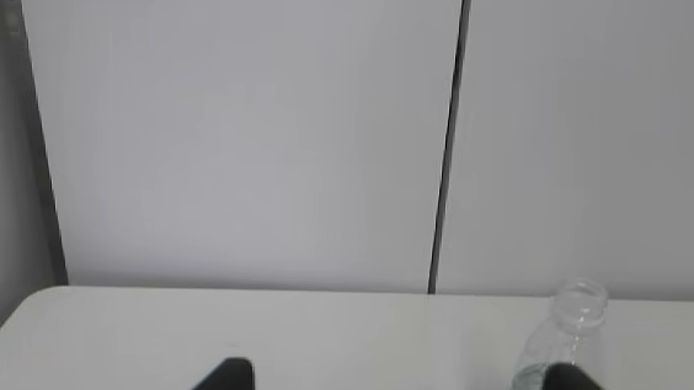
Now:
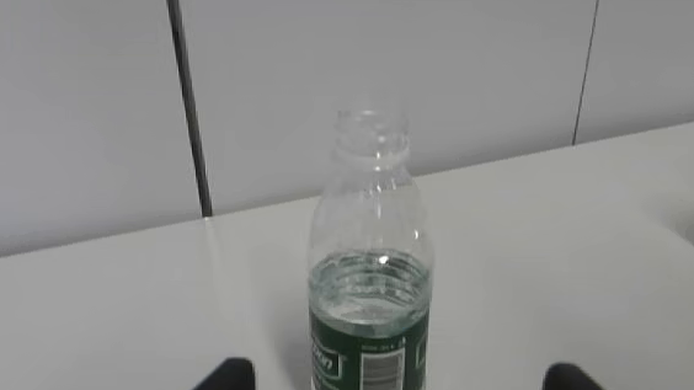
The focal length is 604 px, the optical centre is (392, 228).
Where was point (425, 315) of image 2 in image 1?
out of view
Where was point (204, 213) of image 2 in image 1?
[429, 290]
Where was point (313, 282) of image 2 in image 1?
[515, 381]
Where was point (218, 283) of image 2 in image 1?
[434, 350]
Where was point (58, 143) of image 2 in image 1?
[350, 223]
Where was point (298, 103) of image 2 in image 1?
[520, 223]
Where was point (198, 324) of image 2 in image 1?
[418, 378]
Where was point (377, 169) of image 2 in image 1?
[578, 327]
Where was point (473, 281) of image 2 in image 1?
out of view
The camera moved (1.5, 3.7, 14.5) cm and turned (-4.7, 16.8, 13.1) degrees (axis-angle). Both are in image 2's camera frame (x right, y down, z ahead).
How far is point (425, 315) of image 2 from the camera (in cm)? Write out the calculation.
In image 1: out of view, so can't triangulate
Estimated depth ≈ 28.3 cm
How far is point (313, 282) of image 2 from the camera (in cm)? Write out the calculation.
In image 1: (515, 381)
Lens distortion: small
With the camera's turn undone = (515, 381) rotated by (4.7, -16.8, -13.1) degrees = (362, 316)
Disparity in x = 362 - 313 = 49 px
Pixels from centre = 362 - 392 = -30 px
Depth = (focal length × move right - pixels from centre × move ahead) / disparity = (604 × 1.5 - (-30) × 14.5) / 49 = (906 - (-435)) / 49 = 1341 / 49 = 27.4 cm
